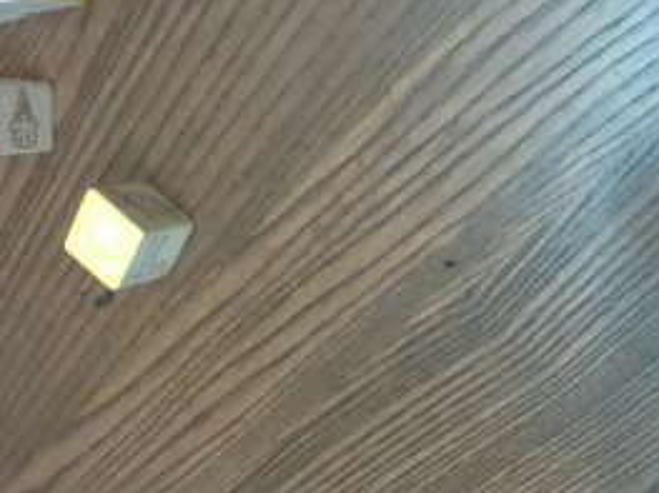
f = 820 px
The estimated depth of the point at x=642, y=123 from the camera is 9.9 in.
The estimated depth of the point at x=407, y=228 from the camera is 11.8 in.
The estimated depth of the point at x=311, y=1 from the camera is 12.0 in.
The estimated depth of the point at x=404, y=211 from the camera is 11.8 in.
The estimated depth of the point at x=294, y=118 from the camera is 12.5 in.
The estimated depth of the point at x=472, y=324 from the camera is 11.5 in.
